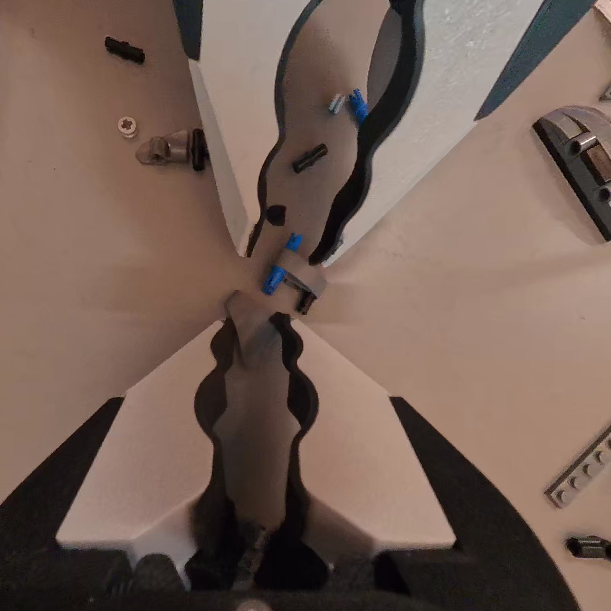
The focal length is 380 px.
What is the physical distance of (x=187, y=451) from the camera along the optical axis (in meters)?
0.073

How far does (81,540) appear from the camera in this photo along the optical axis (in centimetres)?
5.3

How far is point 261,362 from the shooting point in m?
0.156

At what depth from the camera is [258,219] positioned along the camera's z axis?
0.414ft

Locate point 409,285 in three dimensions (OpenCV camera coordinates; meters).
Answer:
(0.043, -0.007, 0.178)

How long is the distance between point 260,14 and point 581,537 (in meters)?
0.215

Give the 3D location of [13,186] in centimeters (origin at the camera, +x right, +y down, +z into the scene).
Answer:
(-12.3, -4.8, 15.3)

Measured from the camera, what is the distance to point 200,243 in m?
0.163

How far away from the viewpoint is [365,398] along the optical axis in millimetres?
94

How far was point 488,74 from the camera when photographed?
0.343ft

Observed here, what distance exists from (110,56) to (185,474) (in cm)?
18.9

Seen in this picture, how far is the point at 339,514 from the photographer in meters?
0.064

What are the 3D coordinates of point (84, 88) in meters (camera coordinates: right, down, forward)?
(-0.098, -0.092, 0.170)

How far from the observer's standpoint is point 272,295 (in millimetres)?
164

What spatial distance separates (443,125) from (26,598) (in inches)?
5.19
